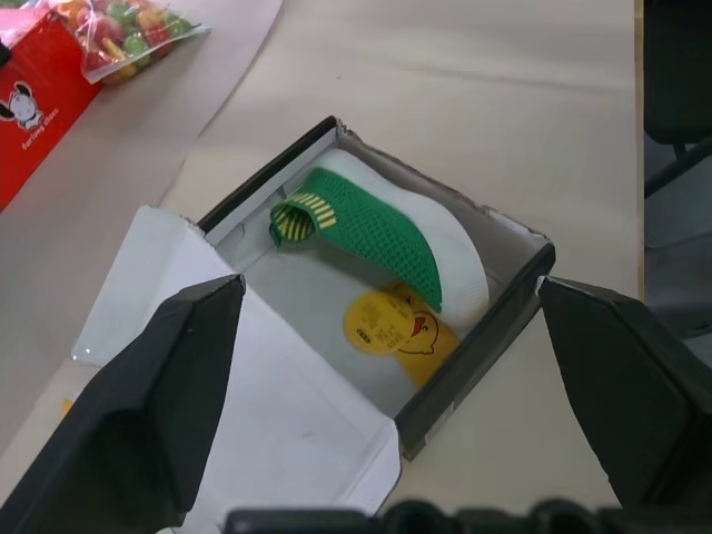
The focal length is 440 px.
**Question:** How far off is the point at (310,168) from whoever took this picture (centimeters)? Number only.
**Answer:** 30.3

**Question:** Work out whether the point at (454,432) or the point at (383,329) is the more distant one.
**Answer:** point at (383,329)

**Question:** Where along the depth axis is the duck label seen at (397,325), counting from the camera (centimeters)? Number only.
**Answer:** 28.6

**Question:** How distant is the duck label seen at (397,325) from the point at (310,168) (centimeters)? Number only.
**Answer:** 12.2

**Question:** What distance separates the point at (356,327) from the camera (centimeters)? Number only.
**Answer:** 29.0

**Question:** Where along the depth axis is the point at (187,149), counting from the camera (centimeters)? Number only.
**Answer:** 40.0

